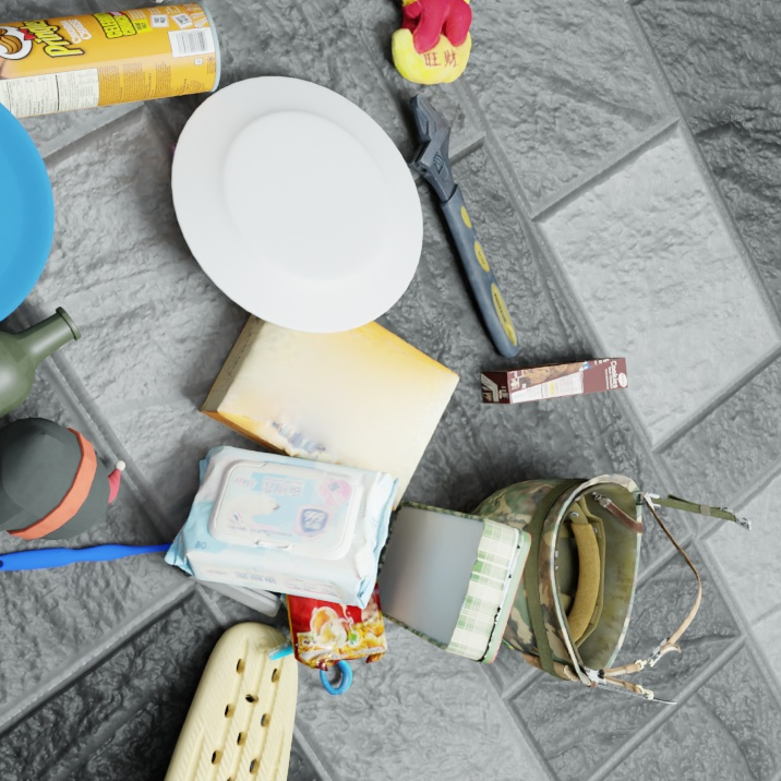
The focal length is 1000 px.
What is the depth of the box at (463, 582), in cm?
88.8
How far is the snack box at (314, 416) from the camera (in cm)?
91.2
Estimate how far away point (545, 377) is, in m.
1.00
